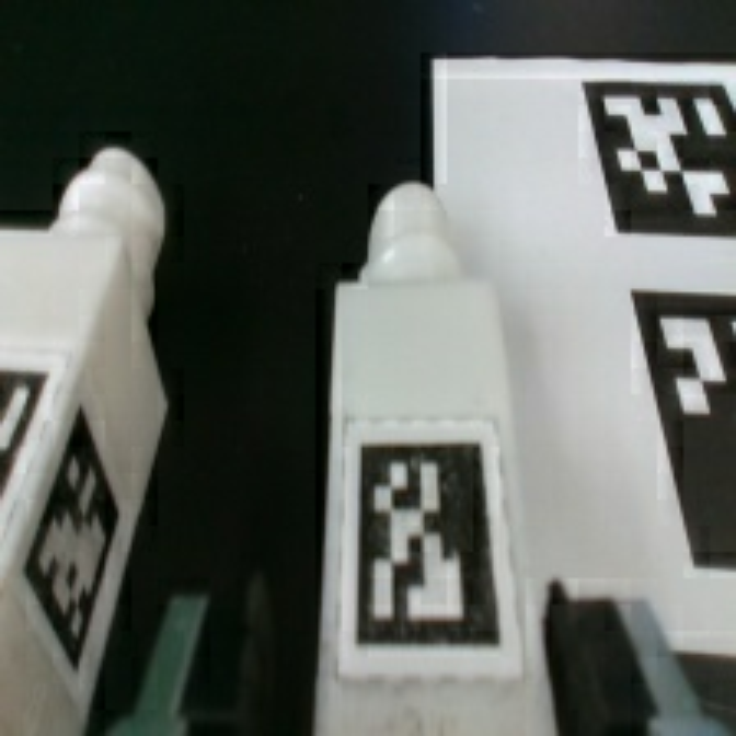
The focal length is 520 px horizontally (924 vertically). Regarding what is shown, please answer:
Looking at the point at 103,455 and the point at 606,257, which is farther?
the point at 606,257

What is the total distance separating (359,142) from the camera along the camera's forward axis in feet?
0.578

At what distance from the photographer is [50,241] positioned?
4.28 inches

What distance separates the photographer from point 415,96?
0.613 feet

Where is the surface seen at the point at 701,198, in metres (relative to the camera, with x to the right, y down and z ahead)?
(0.100, -0.028, 0.158)

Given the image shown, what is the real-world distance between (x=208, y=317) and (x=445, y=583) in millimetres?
93

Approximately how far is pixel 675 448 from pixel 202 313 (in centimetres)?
12.1

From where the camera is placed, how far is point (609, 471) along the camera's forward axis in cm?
11.8

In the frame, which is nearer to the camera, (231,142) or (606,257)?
(606,257)

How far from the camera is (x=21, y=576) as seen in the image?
81mm

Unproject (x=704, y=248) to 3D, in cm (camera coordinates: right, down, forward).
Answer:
(9.5, -1.8, 14.9)

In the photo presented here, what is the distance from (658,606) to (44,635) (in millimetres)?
114

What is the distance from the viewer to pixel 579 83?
7.35 inches

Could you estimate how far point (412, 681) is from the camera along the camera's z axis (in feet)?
0.220

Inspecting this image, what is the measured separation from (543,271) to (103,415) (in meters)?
0.112

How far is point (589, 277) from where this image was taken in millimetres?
145

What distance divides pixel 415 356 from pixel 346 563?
0.086 feet

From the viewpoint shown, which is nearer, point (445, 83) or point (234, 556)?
point (234, 556)

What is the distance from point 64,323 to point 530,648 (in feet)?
0.292

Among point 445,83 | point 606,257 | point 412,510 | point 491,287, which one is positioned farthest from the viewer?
point 445,83

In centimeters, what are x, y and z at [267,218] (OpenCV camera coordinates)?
(-3.3, -2.5, 16.1)

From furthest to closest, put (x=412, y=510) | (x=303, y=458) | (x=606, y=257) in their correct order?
(x=606, y=257) > (x=303, y=458) > (x=412, y=510)

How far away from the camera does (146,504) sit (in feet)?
0.387
